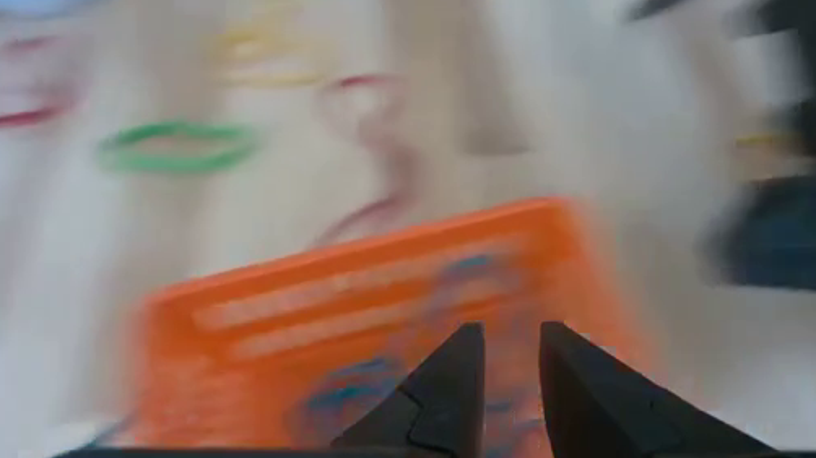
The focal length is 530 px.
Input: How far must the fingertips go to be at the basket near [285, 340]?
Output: About 13.0 cm
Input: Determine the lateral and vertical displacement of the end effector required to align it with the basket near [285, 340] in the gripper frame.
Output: 8.2 cm to the left; 5.1 cm down
